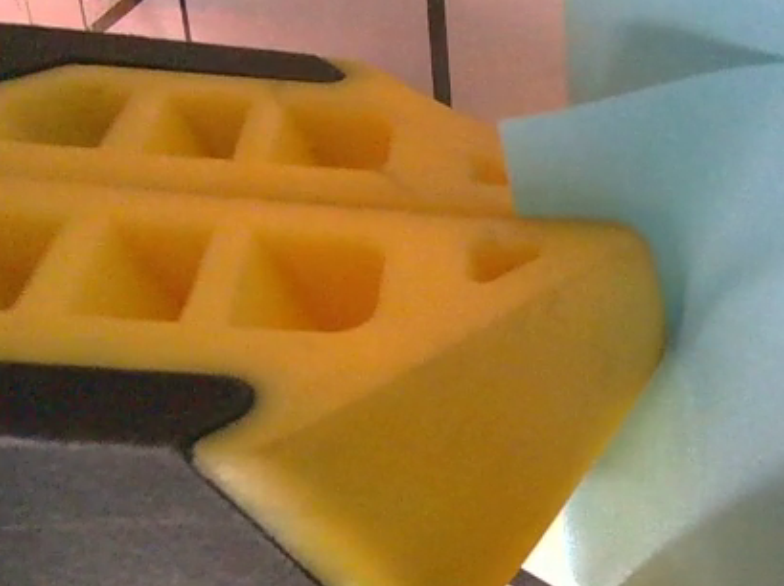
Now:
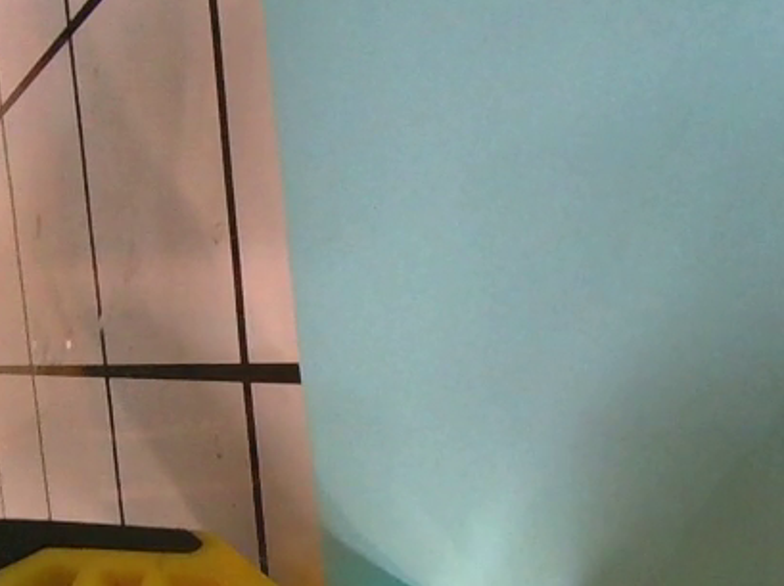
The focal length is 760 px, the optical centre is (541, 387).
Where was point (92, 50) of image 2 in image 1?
out of view
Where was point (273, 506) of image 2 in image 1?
[469, 7]
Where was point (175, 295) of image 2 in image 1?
out of view
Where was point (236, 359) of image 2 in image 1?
out of view
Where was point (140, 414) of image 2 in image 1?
out of view
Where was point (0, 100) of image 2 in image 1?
out of view
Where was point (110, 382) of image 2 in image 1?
out of view
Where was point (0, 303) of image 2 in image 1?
out of view
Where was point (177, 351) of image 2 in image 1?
out of view
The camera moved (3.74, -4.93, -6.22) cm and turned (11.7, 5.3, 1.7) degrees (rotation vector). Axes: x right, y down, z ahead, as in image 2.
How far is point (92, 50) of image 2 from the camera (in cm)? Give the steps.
In image 1: out of view, so can't triangulate
Depth by eye ~ 20.6 cm
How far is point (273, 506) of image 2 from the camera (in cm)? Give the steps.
In image 1: (469, 7)
Lens distortion: small
With the camera's turn undone = (469, 7) rotated by (-11.7, -5.3, -1.7) degrees = (397, 185)
Parallax in y = 185 - 506 = -321 px
Pixels from centre = 185 - 387 = -202 px
Depth = (focal length * move down - pixels from centre * move ahead) / parallax = (760 * (-4.93) - (-202) * (-6.22)) / (-321) = (-3746.8 - 1256.44) / (-321) = -5003.24 / (-321) = 15.6 cm
